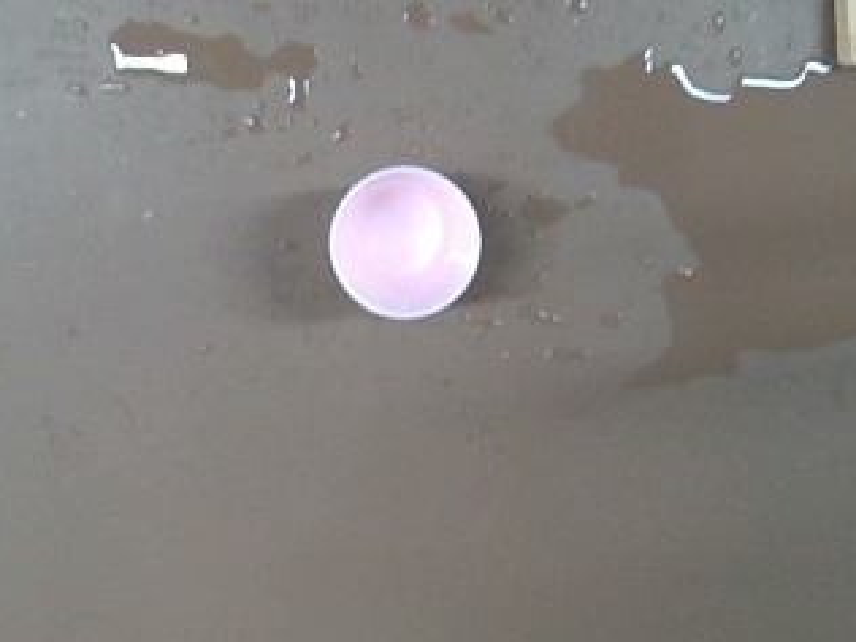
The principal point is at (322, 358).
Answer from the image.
**Question:** Estimate the offset from the camera to the pink cup in mm, expressed along x forward, y left, z up.
**Answer:** (564, -45, 65)

